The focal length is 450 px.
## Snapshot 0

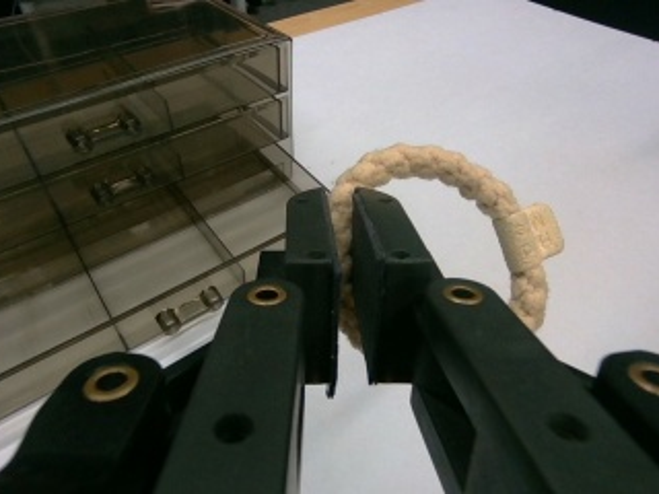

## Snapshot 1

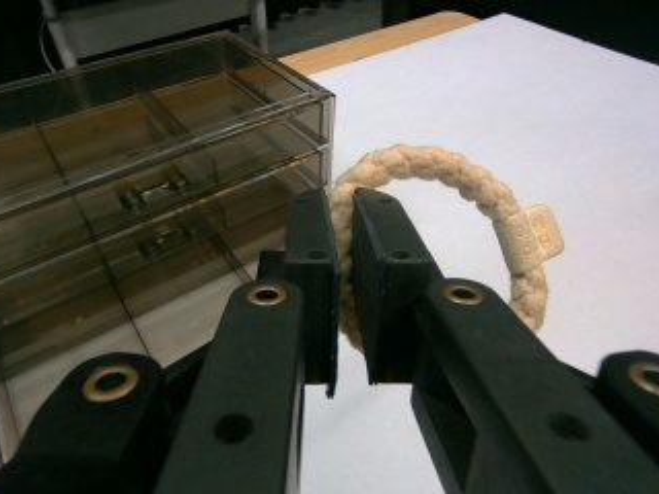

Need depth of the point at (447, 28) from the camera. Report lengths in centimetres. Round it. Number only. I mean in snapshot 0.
56

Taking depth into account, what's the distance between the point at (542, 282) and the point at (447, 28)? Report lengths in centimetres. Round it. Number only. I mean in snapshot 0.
54

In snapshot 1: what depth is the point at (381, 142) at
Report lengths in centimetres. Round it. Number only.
42

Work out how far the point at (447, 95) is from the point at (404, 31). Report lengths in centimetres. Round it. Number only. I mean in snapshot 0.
16

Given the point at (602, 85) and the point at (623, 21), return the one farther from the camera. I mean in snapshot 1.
point at (623, 21)

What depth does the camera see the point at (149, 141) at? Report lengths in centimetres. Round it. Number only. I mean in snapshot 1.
33

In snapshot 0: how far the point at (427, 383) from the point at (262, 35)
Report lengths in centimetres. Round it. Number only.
24

